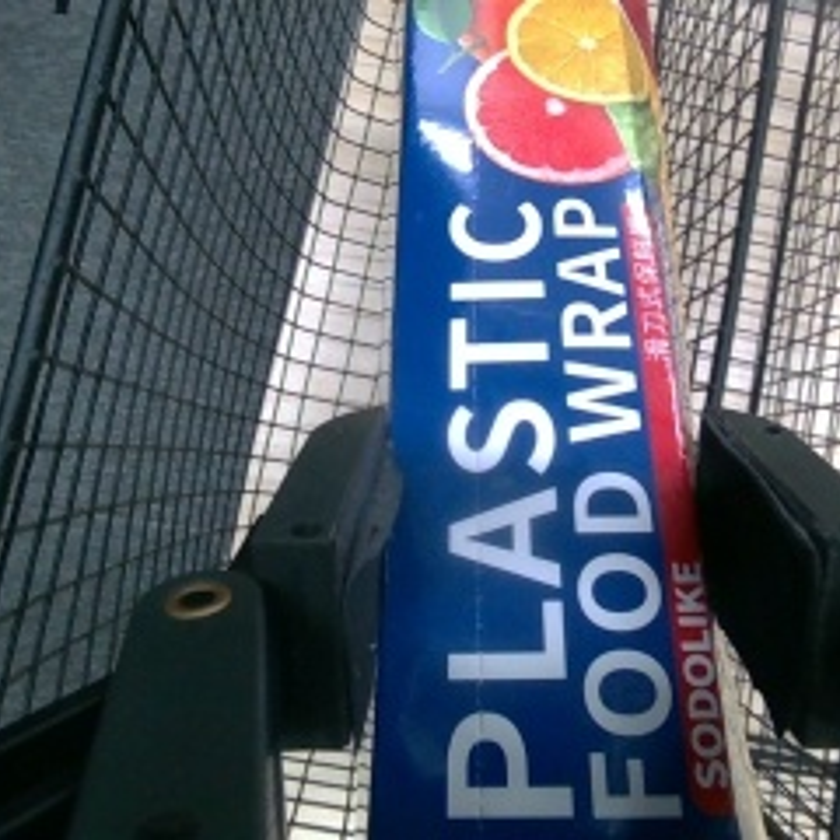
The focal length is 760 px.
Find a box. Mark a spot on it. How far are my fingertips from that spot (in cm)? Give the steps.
Where the fingertips would meet: pixel (534, 470), depth ≈ 11.4 cm
Box: pixel (547, 684), depth ≈ 8.7 cm
Forward = object depth - fingertip depth = 8.7 - 11.4 = -2.7 cm
Right of the fingertips ≈ -0.1 cm
Down from the fingertips ≈ 2.3 cm
Total distance = √(forward² + right² + down²) = √((-2.7)² + (-0.1)² + 2.3²) = 3.5 cm
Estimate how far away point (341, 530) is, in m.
0.08
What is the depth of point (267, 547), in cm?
7.3
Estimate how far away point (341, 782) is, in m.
0.33
